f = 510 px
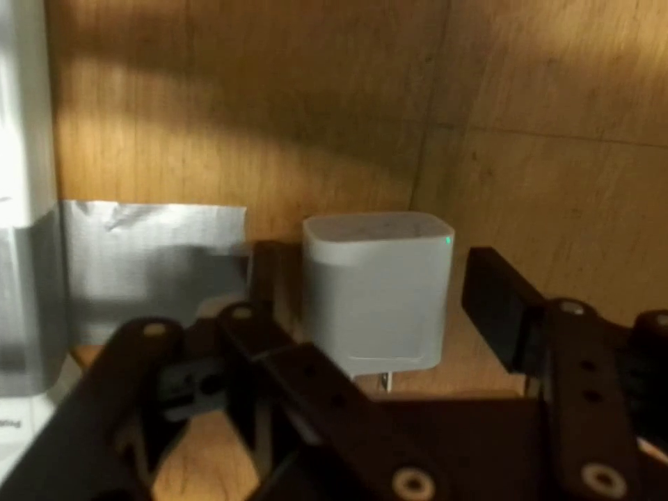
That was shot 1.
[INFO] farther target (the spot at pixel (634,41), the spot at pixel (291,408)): the spot at pixel (634,41)
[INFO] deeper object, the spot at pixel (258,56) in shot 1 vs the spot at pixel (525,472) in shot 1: the spot at pixel (258,56) in shot 1
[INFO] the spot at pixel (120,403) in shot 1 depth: 8.8 centimeters
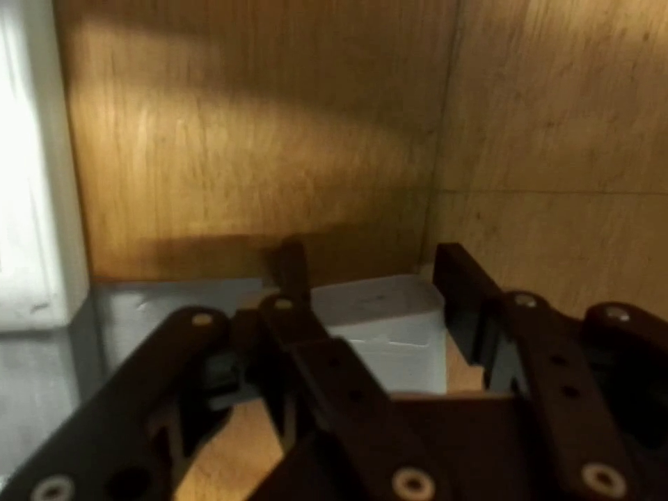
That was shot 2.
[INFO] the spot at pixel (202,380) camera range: 10.8 centimeters
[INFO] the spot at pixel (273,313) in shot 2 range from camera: 12.2 centimeters
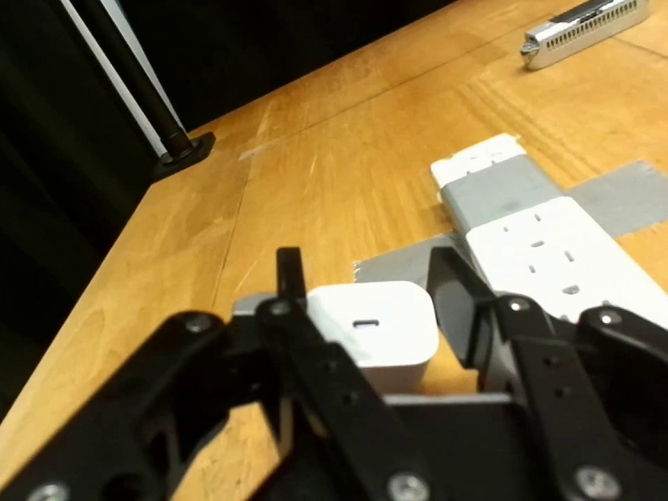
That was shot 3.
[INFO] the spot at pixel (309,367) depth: 9.4 centimeters
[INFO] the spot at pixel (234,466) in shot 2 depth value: 19.6 centimeters
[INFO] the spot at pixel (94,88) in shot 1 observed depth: 13.9 centimeters
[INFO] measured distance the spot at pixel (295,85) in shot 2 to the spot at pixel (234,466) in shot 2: 14.3 centimeters
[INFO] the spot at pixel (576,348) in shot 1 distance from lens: 10.4 centimeters
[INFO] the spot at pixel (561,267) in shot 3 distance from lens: 18.7 centimeters
